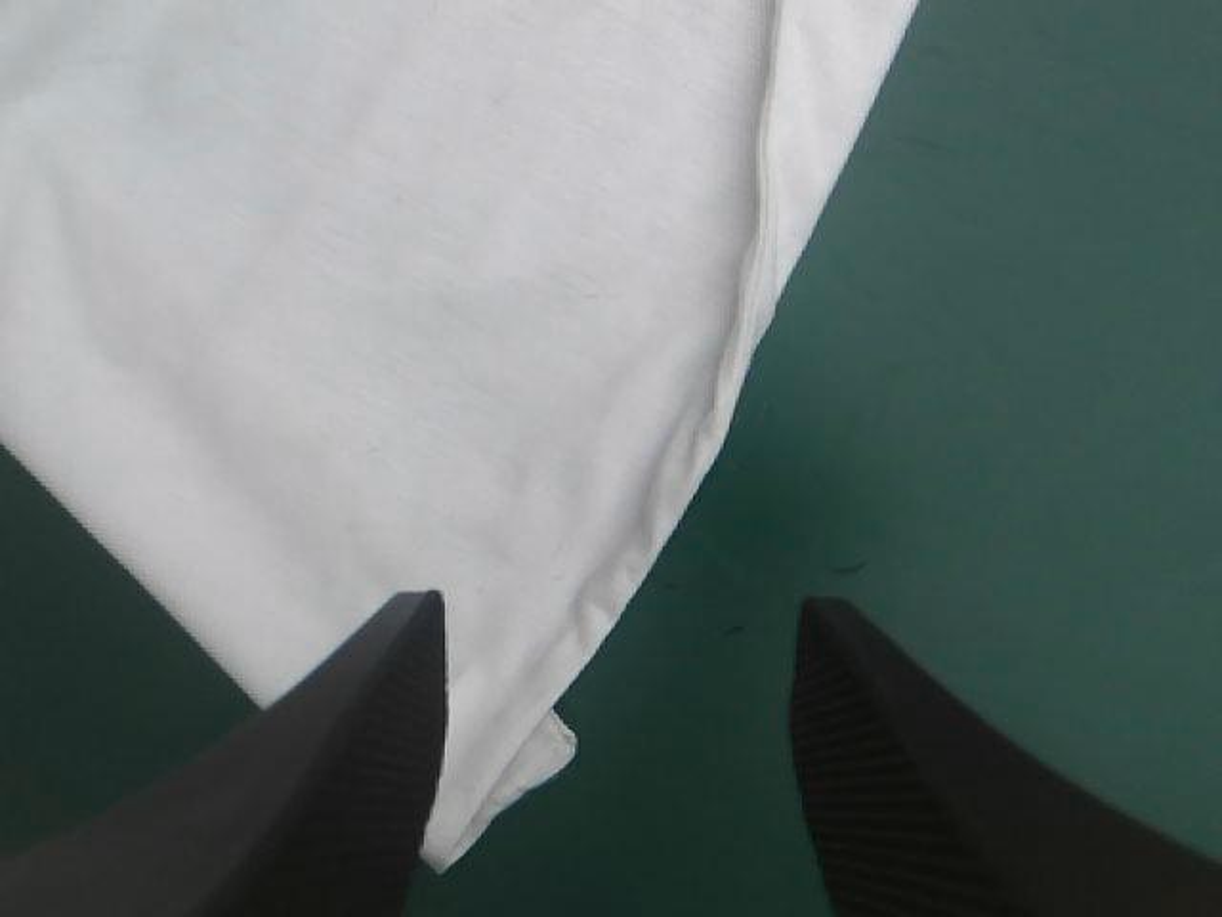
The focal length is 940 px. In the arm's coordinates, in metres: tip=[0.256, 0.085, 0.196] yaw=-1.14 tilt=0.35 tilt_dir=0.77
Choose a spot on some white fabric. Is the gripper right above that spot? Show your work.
White fabric: pixel (388, 291)
Where the gripper would land: (668, 528)
Offset right in the picture ~ -0.073 m
Offset up in the picture ~ 0.058 m
Picture right, in the arm's axes = (cos(yaw), sin(yaw)) = (cos(-1.14), sin(-1.14)) = (0.418, -0.909)
Picture up, in the arm's axes = (-sin(yaw), cos(yaw)) = (0.909, 0.418)
Move = offset right * picture right + offset up * picture up = -0.073 * (0.418, -0.909) + 0.058 * (0.909, 0.418) = (0.022, 0.091) m
New position = tip + move = (0.256, 0.085) + (0.022, 0.091) = (0.278, 0.176) m
Length of the move = sqrt(0.022**2 + 0.091**2) = 0.094 m
Lined up (within 0.02 m)? 0.094 >= 0.02, so no
